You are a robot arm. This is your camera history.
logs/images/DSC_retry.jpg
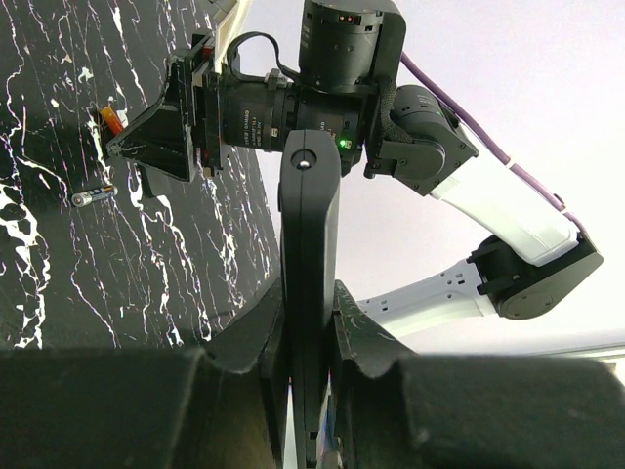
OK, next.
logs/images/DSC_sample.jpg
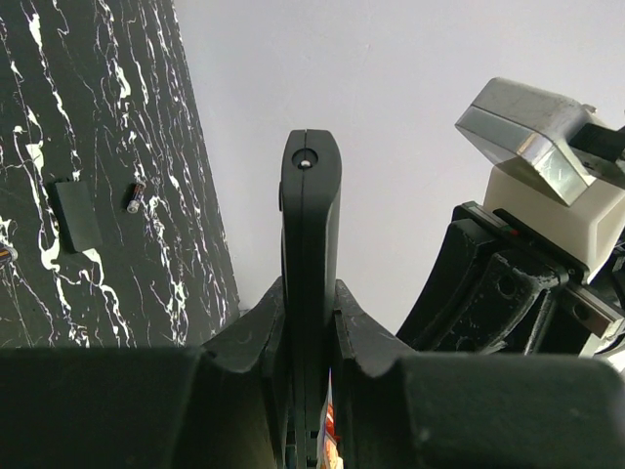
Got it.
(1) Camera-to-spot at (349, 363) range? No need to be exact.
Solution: Looks like 7 centimeters.
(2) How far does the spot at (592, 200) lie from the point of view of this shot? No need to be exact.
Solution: About 13 centimeters.
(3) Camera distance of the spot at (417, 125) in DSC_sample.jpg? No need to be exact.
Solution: It's about 74 centimeters away.
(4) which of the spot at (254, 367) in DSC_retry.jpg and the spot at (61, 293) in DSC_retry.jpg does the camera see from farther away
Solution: The spot at (61, 293) in DSC_retry.jpg is more distant.
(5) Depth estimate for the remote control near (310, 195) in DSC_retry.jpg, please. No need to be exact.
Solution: Its depth is about 8 centimeters.
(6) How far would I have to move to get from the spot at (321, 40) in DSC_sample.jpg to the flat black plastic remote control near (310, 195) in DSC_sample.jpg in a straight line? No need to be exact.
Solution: That's roughly 74 centimeters.
